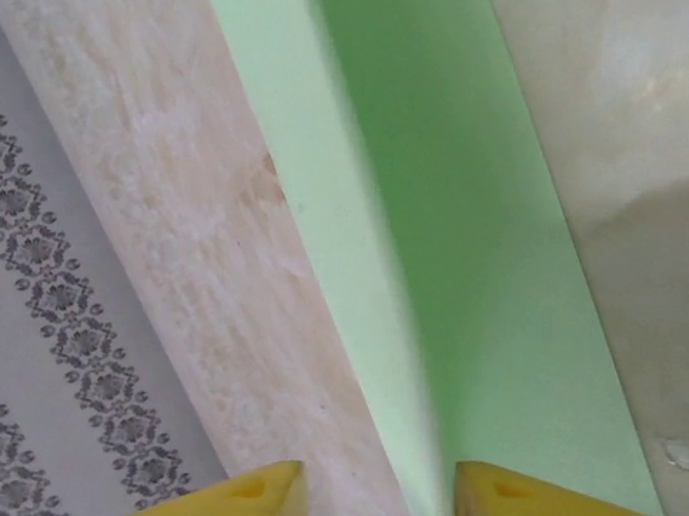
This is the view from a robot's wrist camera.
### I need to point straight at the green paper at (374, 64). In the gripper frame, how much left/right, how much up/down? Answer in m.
0.001 m to the left, then 0.062 m up

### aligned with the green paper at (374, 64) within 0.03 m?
No

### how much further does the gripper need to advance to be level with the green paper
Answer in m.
0.051 m

